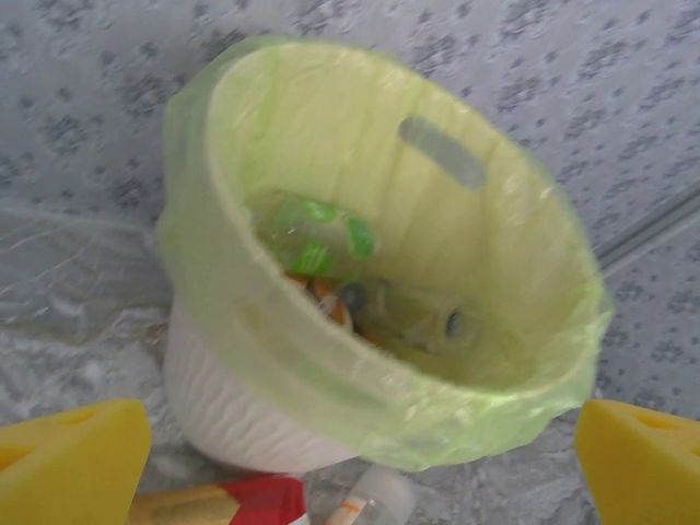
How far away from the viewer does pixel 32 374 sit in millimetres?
364

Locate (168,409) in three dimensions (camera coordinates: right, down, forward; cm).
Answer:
(-17.4, 13.7, 39.8)

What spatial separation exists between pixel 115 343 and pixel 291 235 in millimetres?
211

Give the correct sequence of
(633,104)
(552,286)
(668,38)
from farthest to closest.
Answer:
(633,104) > (668,38) > (552,286)

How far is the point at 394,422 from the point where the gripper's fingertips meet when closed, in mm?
102

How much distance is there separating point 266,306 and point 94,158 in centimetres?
35.7

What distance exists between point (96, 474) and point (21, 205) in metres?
0.485

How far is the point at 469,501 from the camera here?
0.489 m

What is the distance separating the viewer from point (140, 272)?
46.0cm

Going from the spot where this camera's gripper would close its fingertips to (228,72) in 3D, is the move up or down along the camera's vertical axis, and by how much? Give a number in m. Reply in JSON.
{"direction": "up", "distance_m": 0.136}

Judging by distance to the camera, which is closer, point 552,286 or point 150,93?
point 552,286

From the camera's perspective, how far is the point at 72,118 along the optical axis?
0.383 meters

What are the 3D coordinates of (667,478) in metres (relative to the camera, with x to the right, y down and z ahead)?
(0.049, 0.034, 0.067)

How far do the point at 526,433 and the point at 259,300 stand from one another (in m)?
0.153

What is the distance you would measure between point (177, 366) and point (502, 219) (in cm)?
28.4

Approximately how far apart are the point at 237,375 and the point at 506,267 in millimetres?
220

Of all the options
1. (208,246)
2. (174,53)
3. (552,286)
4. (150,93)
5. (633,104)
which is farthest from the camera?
(633,104)

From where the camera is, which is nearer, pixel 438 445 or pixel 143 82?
pixel 438 445

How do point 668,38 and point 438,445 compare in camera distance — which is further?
point 668,38

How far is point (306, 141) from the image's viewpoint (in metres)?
0.357

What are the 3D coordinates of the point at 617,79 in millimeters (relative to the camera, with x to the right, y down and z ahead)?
(286, -200, 462)

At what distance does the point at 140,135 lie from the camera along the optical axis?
1.346 ft

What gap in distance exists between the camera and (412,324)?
36.1 centimetres

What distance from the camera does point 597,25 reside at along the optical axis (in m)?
0.403

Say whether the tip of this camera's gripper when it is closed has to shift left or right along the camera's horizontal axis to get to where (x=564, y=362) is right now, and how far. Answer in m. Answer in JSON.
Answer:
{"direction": "right", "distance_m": 0.107}

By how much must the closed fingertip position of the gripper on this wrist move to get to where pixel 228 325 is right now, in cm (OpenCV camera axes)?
(-5.9, -0.7, 10.2)

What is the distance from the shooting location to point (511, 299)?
1.048 ft
